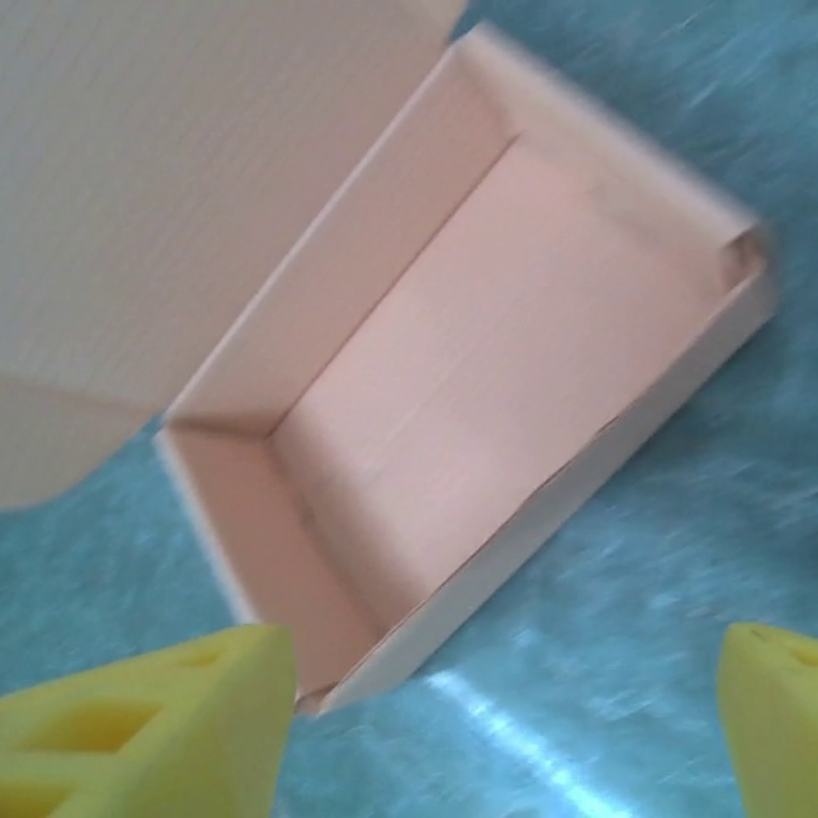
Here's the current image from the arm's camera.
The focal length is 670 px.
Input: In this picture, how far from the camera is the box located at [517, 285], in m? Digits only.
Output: 0.202
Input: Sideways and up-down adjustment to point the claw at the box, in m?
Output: right 0.004, up 0.016
